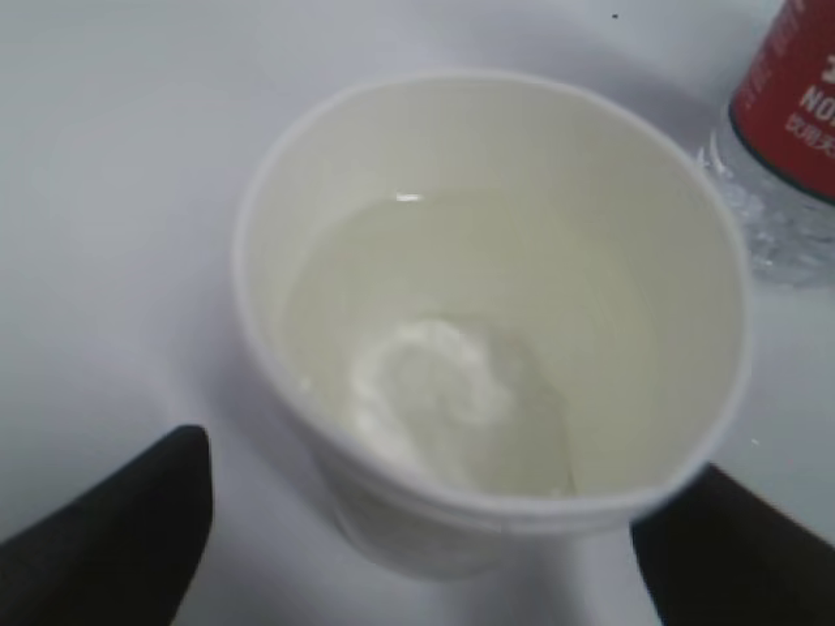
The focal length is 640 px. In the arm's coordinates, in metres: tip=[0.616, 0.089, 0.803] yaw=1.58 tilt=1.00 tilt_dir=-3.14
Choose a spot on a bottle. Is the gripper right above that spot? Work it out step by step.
Bottle: pixel (766, 155)
Going straight down, the gripper lands at: (424, 518)
Offset right in the picture ~ 0.093 m
Offset up in the picture ~ 0.093 m
Picture right, in the arm's axes = (cos(yaw), sin(yaw)) = (cos(1.58), sin(1.58)) = (-0.009, 1.000)
Picture up, in the arm's axes = (-sin(yaw), cos(yaw)) = (-1.000, -0.009)
Move = offset right * picture right + offset up * picture up = 0.093 * (-0.009, 1.000) + 0.093 * (-1.000, -0.009) = (-0.094, 0.092) m
Target = tip + move = (0.616, 0.089) + (-0.094, 0.092) = (0.522, 0.181) m
Length of the move = sqrt((-0.094)**2 + 0.092**2) = 0.132 m
Lined up (within 0.02 m)? 0.132 >= 0.02, so no
